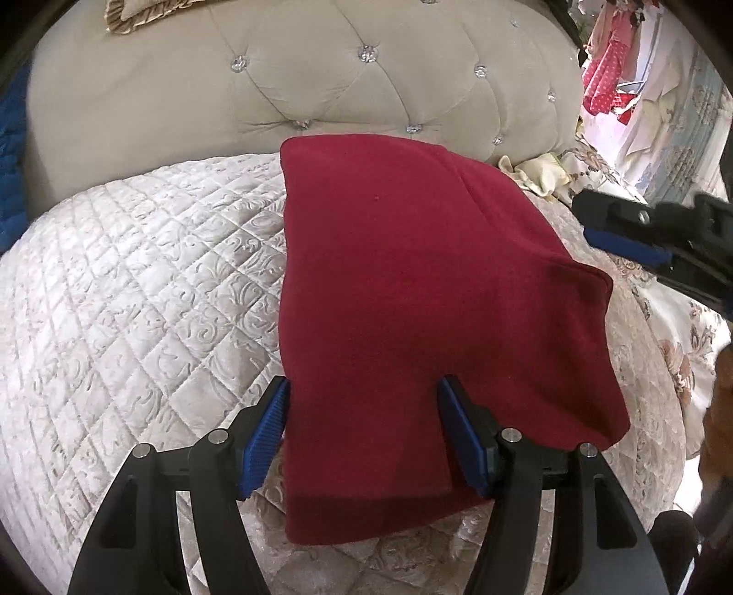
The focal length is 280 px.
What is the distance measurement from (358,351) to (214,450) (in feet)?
0.225

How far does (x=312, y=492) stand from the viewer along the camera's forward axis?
0.090 meters

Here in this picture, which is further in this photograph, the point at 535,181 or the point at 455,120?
the point at 535,181

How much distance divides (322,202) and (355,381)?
0.103 metres

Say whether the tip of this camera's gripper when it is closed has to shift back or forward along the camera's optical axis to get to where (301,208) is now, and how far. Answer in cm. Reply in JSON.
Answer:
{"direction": "forward", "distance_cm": 2.5}

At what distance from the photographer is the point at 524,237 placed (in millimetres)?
164

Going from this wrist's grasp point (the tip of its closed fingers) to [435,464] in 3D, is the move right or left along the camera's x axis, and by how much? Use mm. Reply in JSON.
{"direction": "right", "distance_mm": 27}

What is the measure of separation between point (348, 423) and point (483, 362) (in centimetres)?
6.6

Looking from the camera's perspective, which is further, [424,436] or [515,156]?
[515,156]

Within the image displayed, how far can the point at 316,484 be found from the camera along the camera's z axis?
0.092 metres

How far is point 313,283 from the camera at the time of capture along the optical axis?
0.430 ft

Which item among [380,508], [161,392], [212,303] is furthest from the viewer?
[212,303]

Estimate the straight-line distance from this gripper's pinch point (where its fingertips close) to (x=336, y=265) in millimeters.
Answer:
56

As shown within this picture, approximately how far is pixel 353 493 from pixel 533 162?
1.781 ft

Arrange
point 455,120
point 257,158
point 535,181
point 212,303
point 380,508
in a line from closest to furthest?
point 380,508, point 212,303, point 257,158, point 455,120, point 535,181

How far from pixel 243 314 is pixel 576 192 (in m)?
0.600

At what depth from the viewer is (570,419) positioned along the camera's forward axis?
11.1 centimetres

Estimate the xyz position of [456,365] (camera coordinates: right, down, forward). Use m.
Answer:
(0.039, 0.025, 0.116)

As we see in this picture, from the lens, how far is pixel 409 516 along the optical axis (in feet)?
0.288

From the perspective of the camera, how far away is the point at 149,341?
5.63 inches

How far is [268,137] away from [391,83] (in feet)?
0.569

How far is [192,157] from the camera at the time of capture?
0.963 ft

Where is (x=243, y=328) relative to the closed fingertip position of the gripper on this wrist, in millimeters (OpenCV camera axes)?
(-76, -21, 33)

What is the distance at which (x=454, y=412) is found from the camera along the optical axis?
91mm

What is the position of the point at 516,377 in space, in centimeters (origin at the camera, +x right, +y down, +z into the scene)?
(7.3, 3.4, 11.9)

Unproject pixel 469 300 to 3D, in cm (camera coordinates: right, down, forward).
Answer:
(5.1, -0.3, 13.1)
